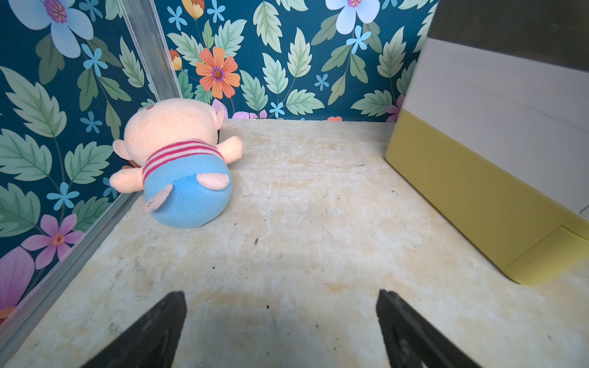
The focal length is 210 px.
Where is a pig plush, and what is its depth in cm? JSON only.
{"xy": [182, 175], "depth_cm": 19.4}
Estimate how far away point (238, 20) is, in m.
0.358
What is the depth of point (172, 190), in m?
0.188
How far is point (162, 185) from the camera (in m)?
0.189
